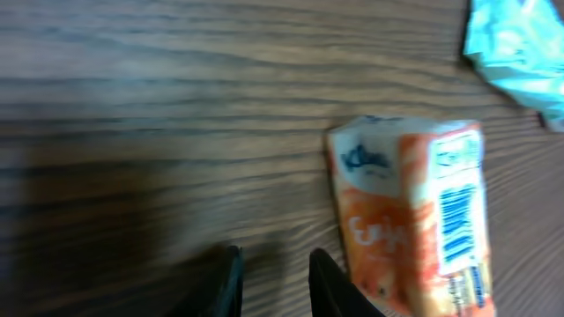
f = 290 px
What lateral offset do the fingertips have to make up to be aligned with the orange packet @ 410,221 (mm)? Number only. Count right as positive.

43

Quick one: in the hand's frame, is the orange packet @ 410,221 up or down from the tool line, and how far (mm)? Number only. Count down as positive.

-13

